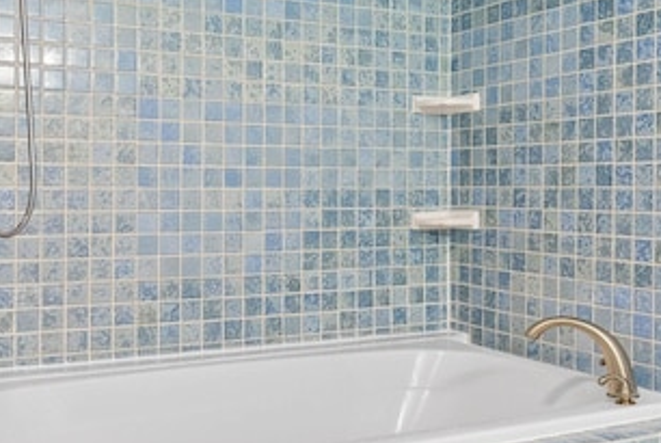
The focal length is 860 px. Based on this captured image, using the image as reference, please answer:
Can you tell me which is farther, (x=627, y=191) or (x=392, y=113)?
(x=392, y=113)

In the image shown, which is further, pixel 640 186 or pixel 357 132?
pixel 357 132

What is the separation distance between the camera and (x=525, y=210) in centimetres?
283

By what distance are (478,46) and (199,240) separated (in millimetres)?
1194

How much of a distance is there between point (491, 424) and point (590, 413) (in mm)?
257

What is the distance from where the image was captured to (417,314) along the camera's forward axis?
3.10 m

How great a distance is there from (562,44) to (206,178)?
1.18 m

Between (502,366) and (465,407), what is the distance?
0.57ft

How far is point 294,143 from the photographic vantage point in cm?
283

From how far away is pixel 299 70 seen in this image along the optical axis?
283cm

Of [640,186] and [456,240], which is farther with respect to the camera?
[456,240]

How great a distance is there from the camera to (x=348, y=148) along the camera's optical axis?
2.94 meters

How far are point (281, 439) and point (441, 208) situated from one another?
1.06 m

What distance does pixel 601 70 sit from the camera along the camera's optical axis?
2564mm

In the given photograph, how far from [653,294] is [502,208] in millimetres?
644

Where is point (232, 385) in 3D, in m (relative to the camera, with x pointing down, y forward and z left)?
(0.48, 2.54, 0.29)

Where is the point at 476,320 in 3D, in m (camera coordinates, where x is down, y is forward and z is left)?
(0.35, 3.06, -0.51)

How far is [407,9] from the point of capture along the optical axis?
3037 millimetres

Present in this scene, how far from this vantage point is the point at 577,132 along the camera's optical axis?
264cm

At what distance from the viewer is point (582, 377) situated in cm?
246

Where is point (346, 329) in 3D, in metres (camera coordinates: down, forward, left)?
(0.37, 2.95, -0.05)
